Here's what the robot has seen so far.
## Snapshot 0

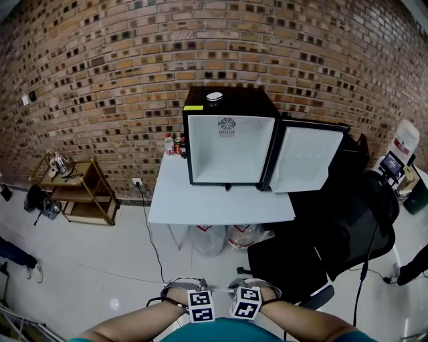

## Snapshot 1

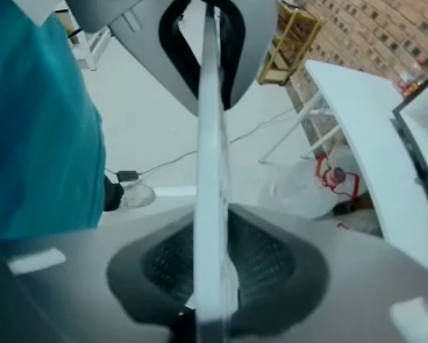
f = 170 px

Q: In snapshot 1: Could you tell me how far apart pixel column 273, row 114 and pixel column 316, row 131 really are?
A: 35.2 centimetres
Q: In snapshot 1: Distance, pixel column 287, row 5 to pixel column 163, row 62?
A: 144.5 centimetres
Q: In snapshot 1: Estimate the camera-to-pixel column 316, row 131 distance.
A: 115.1 centimetres
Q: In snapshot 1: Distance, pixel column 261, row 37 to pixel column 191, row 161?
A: 102.2 centimetres
